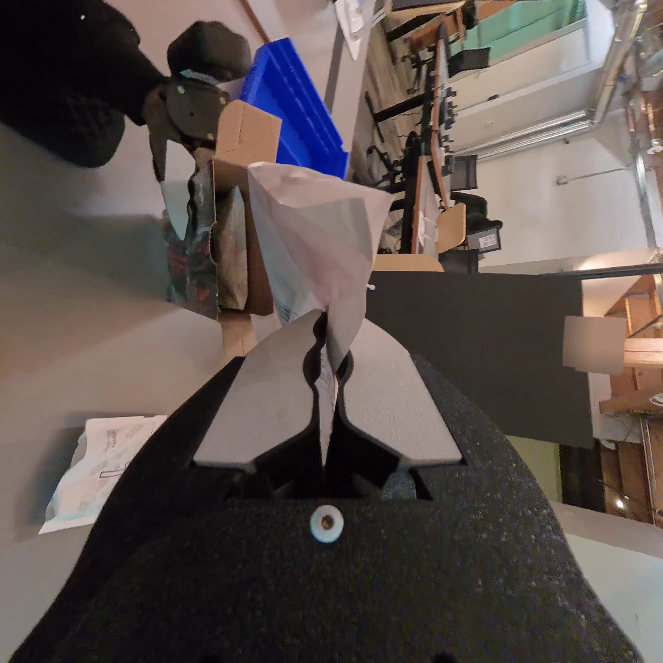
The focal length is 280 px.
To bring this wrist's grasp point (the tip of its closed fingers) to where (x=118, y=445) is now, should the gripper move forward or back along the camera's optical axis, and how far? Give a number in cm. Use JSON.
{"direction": "forward", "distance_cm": 22.2}

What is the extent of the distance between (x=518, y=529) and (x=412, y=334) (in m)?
0.489

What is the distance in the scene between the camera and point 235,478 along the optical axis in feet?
0.199

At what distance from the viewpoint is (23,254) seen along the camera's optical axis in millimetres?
316

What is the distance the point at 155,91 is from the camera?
302 millimetres

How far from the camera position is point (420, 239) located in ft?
6.679

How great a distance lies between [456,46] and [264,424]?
6.478 m

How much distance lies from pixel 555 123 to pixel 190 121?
6.471 m

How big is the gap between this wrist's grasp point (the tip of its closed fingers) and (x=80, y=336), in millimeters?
390

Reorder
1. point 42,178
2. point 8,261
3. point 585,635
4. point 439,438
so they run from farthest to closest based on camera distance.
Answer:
point 42,178
point 8,261
point 439,438
point 585,635

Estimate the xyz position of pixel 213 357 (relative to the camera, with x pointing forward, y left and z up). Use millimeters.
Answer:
(529, 225, -49)

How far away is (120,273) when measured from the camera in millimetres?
397

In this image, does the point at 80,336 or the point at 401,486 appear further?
the point at 80,336

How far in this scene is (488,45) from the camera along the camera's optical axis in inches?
182.00

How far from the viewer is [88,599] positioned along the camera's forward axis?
44mm

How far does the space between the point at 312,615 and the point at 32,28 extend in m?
0.519

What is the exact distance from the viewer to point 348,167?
8.308 feet

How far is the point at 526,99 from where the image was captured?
4.480m

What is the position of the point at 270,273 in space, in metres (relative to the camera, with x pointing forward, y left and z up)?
(0.136, 0.030, 0.028)

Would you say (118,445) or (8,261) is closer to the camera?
(8,261)

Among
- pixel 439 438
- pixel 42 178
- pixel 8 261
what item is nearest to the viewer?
pixel 439 438

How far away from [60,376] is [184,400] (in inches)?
6.69

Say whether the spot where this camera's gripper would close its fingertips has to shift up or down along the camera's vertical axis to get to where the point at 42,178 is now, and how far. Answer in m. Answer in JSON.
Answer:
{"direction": "up", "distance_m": 0.172}

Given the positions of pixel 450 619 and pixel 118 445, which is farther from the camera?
pixel 118 445

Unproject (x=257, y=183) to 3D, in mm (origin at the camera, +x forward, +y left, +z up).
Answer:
(113, 30, 60)

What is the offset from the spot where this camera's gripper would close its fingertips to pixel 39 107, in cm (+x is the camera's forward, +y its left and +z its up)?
(16.9, 32.8, 24.2)

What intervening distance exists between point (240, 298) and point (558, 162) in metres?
6.228
